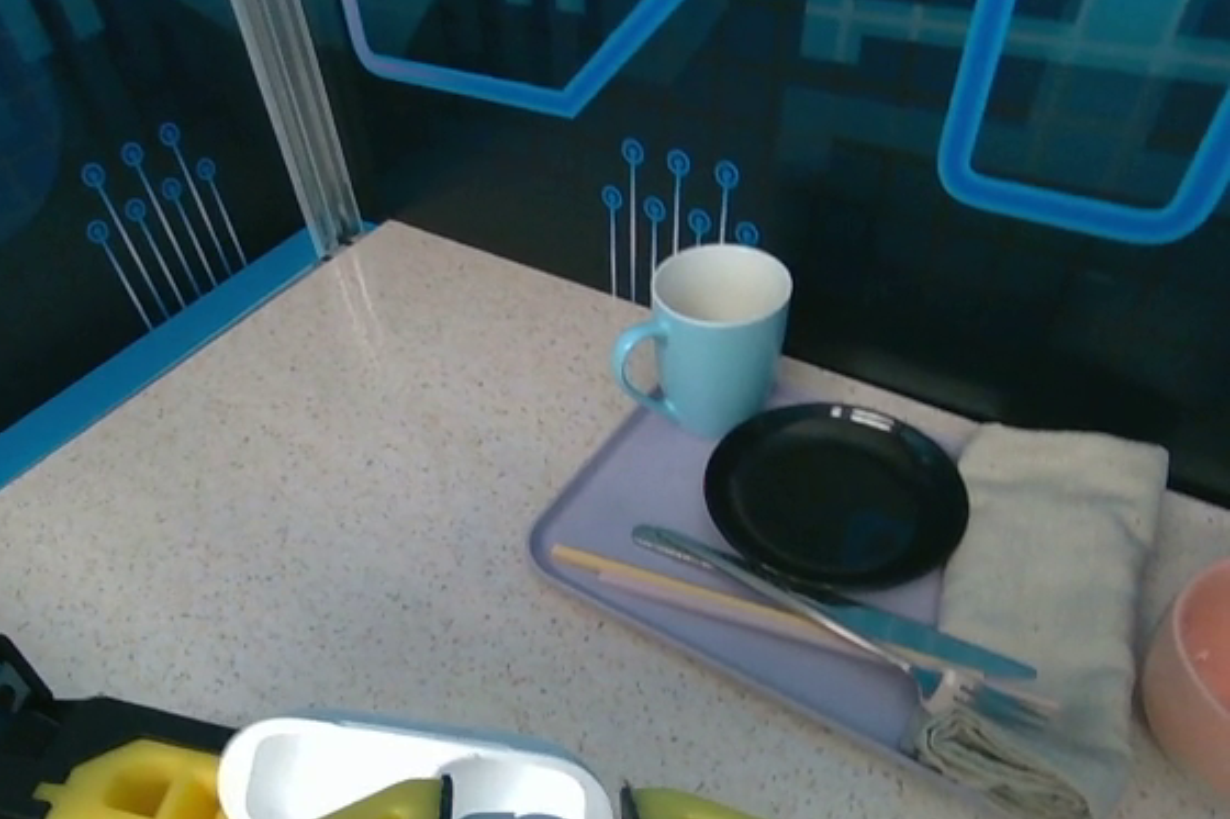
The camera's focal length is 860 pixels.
Going to the fork at pixel (945, 688) after the blue mug at pixel (714, 328), would the gripper head left or right? right
If the fork at pixel (945, 688) is to end up where the blue mug at pixel (714, 328) is now, must it go right or left in the camera view? left
Would a person facing the camera need to reach to their left to get the black plate at pixel (826, 492)? yes
